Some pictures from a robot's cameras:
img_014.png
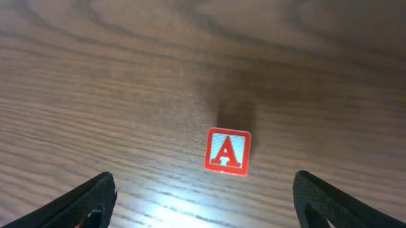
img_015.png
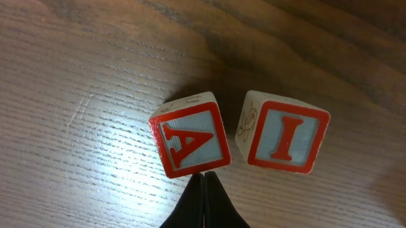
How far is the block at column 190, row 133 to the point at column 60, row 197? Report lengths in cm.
~10.2cm
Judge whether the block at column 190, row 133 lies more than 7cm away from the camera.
Yes.
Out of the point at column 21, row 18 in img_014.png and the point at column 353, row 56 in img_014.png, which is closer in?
Should be the point at column 353, row 56 in img_014.png.
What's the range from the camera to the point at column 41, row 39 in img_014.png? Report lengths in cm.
The depth is 21.2cm.
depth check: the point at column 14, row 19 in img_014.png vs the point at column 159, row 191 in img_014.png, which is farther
Probably the point at column 14, row 19 in img_014.png.
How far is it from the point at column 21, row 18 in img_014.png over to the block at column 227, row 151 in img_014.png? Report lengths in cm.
Approximately 25.9cm.
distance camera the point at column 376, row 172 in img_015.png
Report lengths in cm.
It's 12.4cm away.
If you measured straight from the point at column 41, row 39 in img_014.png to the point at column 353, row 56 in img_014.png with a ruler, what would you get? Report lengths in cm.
Around 29.0cm, point to point.
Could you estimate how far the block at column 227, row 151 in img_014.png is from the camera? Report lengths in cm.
Somewhere near 13.8cm.
